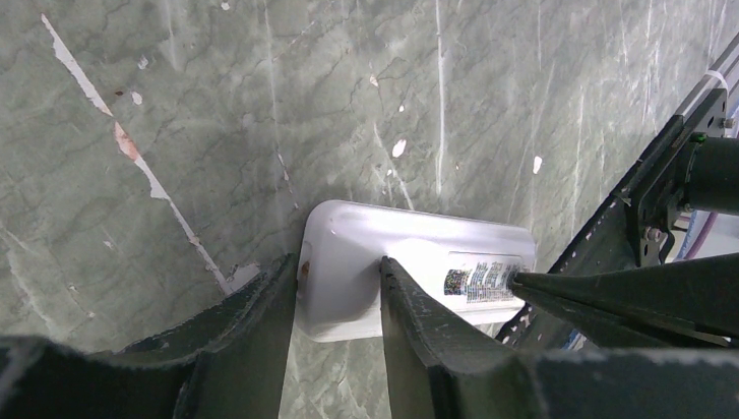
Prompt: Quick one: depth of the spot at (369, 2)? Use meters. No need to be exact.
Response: The depth is 0.15 meters.

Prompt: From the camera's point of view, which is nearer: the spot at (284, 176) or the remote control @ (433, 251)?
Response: The spot at (284, 176) is closer to the camera.

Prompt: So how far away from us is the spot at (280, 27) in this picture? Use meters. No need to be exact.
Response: Roughly 0.13 meters.

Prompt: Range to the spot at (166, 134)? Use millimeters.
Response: Roughly 119 millimeters from the viewpoint.

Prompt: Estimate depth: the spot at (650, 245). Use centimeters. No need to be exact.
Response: Its depth is about 36 centimeters.

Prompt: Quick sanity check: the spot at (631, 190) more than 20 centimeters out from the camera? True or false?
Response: true

